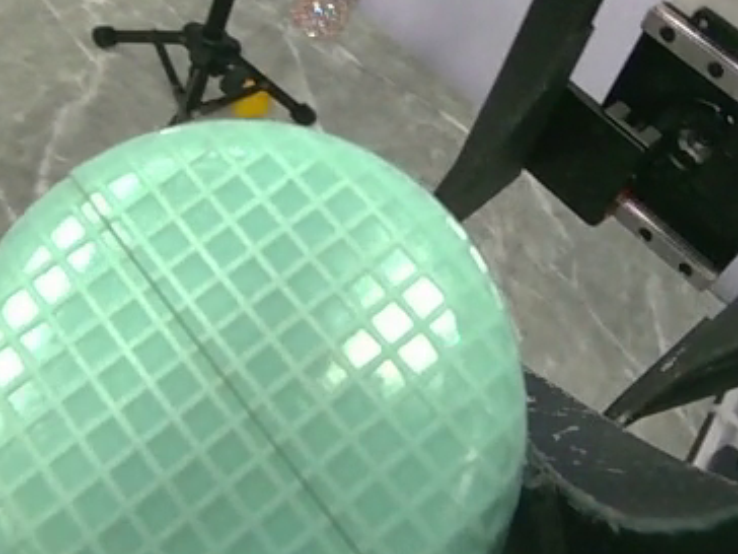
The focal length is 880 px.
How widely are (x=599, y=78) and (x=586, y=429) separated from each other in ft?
2.32

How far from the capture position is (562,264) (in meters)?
0.70

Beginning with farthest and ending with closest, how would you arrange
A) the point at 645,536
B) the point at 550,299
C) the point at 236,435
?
1. the point at 550,299
2. the point at 236,435
3. the point at 645,536

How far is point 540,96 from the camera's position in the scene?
308mm

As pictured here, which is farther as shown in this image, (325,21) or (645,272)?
(645,272)

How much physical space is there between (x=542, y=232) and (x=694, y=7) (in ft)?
1.41

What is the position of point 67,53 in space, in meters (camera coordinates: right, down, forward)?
(-0.225, -0.167, 0.634)

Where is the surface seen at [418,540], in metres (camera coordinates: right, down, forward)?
(0.004, 0.021, 0.071)

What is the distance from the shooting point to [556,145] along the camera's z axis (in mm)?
344

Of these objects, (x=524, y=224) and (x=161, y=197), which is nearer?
(x=161, y=197)

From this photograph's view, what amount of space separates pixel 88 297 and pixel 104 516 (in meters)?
0.02

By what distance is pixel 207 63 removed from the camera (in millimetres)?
571

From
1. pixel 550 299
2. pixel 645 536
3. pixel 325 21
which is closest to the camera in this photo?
pixel 645 536

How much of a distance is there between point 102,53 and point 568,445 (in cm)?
63.1

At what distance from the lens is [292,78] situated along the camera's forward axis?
0.71 m

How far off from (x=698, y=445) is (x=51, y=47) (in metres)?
0.55

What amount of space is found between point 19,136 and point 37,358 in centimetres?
55.5

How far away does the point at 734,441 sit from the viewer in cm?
65.4

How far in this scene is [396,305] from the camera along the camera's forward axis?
2.89 inches

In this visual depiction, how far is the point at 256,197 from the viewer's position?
0.249 ft

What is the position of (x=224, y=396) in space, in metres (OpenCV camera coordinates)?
(-0.011, 0.009, 0.069)

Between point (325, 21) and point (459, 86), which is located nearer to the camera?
point (325, 21)

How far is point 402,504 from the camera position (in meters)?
0.07
